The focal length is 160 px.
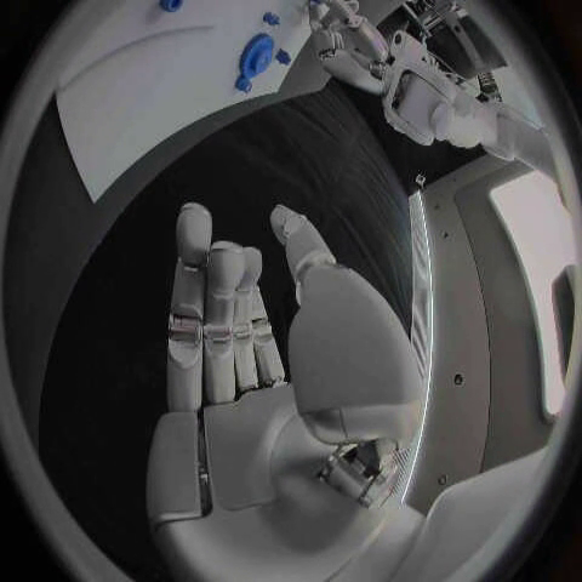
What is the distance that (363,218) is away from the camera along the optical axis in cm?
114.4

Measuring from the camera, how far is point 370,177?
1.365 m

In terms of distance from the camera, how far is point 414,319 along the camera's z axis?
4.700 feet

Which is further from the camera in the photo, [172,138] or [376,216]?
[376,216]

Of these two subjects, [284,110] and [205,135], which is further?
[284,110]

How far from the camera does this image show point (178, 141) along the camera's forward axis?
161 mm

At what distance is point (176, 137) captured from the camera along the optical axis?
0.151 metres

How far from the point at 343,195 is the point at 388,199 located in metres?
0.977

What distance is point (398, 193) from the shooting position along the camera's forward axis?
1.865m

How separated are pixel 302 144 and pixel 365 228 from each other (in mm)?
677

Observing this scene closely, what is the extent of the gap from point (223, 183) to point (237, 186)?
0.190 feet

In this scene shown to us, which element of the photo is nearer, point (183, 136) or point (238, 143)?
point (183, 136)

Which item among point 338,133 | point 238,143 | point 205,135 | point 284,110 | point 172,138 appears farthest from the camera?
point 338,133

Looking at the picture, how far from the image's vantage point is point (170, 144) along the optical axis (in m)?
0.151

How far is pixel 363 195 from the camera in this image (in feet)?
3.956

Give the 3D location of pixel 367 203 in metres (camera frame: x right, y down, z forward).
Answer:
(0.702, -0.607, 1.236)

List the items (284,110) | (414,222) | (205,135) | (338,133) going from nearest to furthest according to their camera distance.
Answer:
(205,135) → (284,110) → (338,133) → (414,222)

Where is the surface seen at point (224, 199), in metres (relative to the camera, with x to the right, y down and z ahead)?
(-0.245, -0.287, 0.577)

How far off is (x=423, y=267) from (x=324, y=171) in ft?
5.195

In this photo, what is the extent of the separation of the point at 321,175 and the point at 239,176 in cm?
57.0

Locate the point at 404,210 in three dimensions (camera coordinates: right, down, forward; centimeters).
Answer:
(170.8, -93.5, 190.4)

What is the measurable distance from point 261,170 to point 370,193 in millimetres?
1117

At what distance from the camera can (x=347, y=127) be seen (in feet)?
4.290
